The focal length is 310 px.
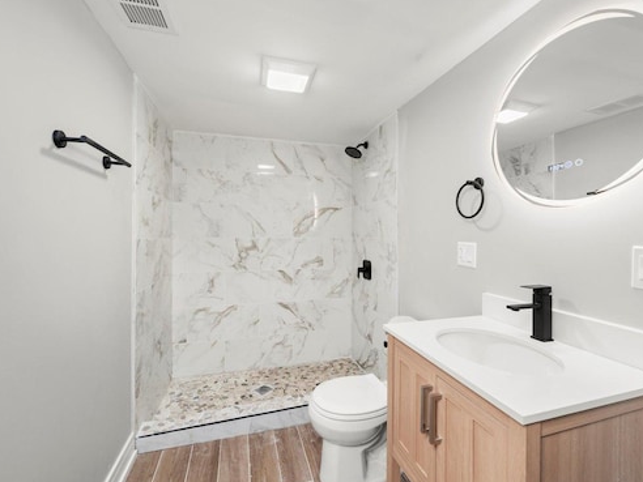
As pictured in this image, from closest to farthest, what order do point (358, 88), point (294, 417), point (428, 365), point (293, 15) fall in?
point (428, 365)
point (293, 15)
point (358, 88)
point (294, 417)

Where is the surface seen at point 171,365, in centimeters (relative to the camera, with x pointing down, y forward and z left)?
(108, 285, 130)

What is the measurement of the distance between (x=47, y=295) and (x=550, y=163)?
1.86 meters

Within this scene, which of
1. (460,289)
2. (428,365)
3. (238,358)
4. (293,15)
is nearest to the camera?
(428,365)

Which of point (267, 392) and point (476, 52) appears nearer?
point (476, 52)

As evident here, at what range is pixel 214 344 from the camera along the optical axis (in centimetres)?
297

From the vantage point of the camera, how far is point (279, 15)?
1265 mm

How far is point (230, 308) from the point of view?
301 centimetres

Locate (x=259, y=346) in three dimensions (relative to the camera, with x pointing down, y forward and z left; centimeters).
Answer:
(100, 306, 58)

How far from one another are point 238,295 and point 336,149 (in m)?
1.73

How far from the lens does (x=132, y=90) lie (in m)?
1.80

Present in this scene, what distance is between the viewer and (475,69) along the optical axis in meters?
1.45

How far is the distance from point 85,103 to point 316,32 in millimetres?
1023

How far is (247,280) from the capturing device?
9.98 feet

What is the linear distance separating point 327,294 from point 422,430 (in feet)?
7.00

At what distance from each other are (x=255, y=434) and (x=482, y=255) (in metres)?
1.89

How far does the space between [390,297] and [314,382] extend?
106 cm

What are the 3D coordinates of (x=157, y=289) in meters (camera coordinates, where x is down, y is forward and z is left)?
(0.35, 2.36, 1.19)

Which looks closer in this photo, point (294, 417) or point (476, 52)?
point (476, 52)

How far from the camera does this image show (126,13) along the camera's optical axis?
1294mm

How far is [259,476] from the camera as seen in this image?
5.94 ft

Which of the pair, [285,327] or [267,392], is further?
[285,327]

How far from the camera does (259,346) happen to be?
306 cm
